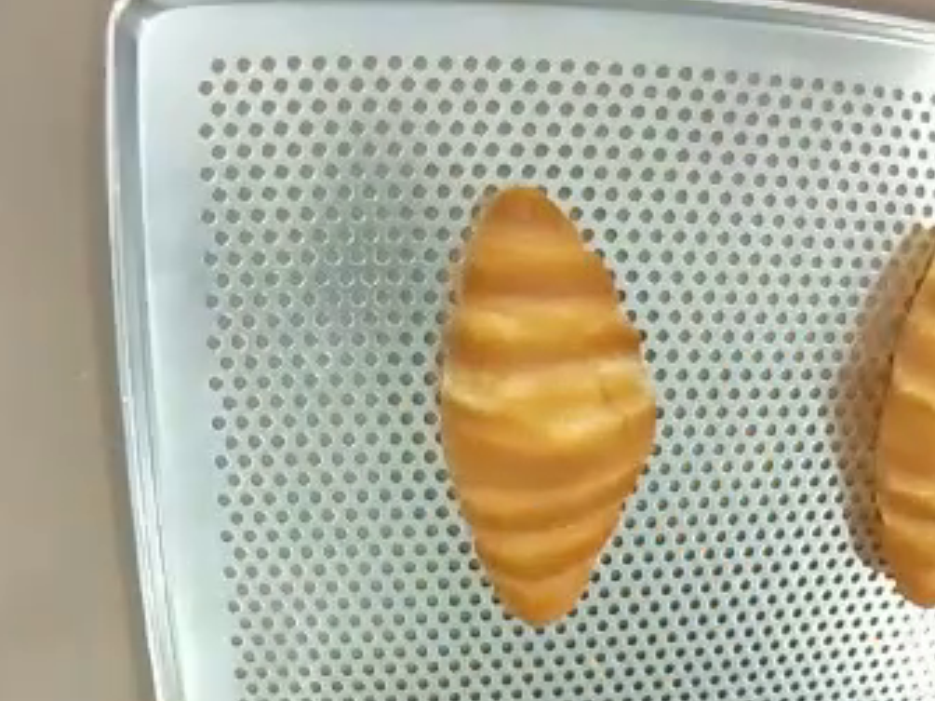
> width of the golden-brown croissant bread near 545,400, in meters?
0.067m
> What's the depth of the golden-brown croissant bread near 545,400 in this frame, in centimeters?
30.2cm
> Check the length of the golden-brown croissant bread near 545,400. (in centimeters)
14.1cm
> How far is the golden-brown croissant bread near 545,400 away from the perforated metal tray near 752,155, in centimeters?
11.7cm
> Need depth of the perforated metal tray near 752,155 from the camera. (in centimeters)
33.2cm
